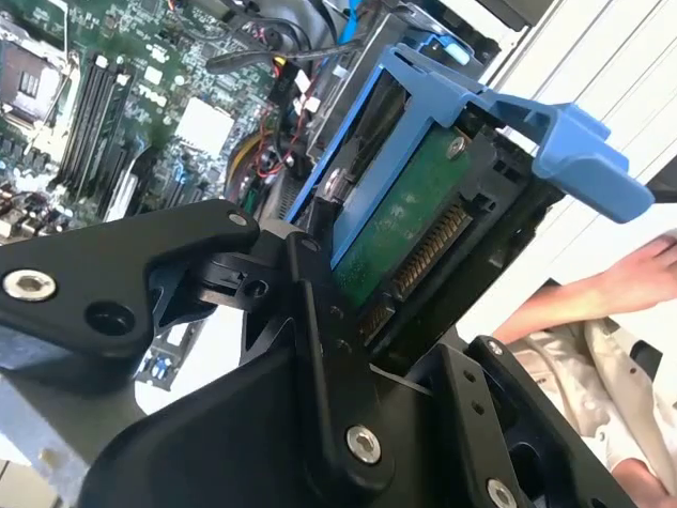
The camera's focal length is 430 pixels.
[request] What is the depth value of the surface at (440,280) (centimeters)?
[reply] about 9.8 cm
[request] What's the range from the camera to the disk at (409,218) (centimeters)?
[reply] about 10.7 cm
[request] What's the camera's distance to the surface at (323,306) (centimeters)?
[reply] about 9.0 cm
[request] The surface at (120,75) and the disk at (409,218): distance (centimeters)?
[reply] about 37.3 cm
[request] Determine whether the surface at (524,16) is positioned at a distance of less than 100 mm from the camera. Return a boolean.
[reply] false
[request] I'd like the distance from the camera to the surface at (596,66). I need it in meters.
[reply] about 0.399 m
